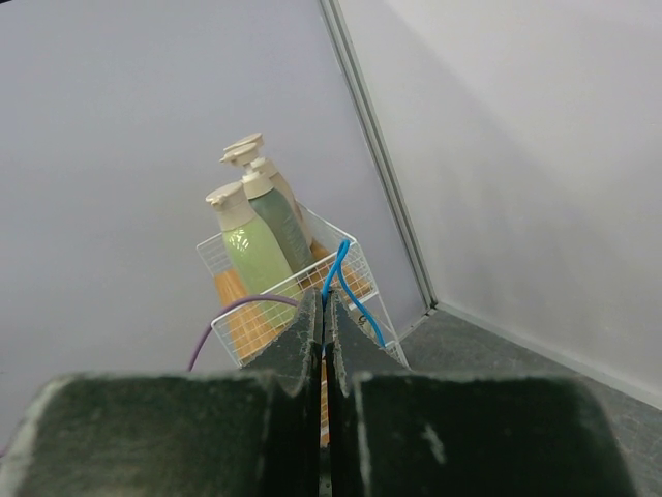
(1) Depth reading at point [241, 256]? In millimeters, please. A rough figure will do.
Solution: 480 mm.
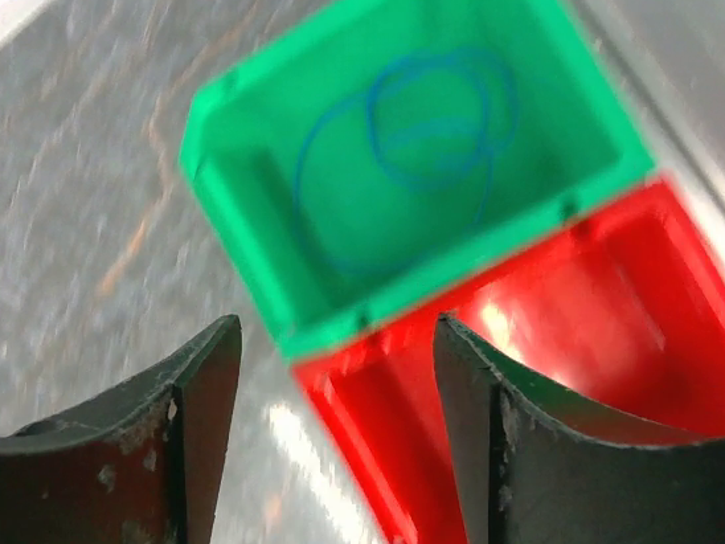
(2) Depth reading at point [589, 409]? In millimeters, please. A rough figure will do.
Solution: 85 mm.
